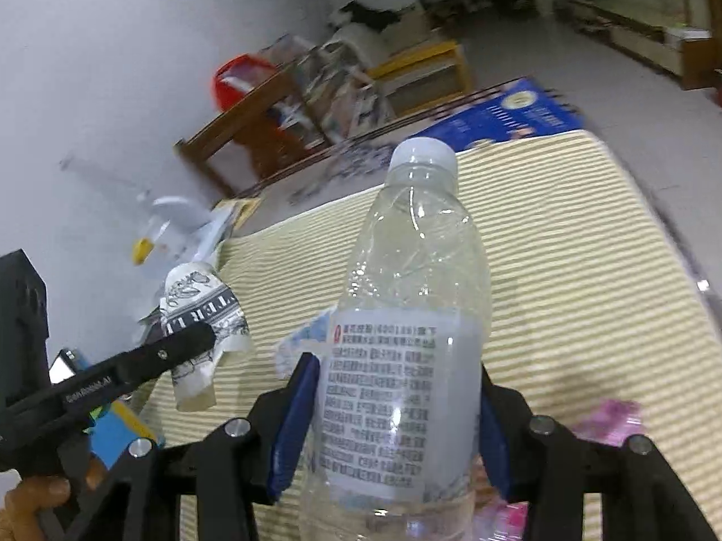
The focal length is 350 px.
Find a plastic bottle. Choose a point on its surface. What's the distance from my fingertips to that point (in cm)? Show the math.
Where the fingertips would meet: pixel (393, 368), depth ~ 12.9 cm
Plastic bottle: pixel (387, 494), depth ~ 8.4 cm
Ahead = object depth - fingertip depth = 8.4 - 12.9 = -4.5 cm
Right of the fingertips ~ -0.2 cm
Down from the fingertips ~ 2.7 cm
Distance = sqrt(ahead**2 + right**2 + down**2) = sqrt((-4.5)**2 + (-0.2)**2 + 2.7**2) = 5.3 cm
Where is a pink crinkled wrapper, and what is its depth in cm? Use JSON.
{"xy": [500, 522], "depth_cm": 16.6}
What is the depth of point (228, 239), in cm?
62.3
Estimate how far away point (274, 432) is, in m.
0.08
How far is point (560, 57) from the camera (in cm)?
227.2
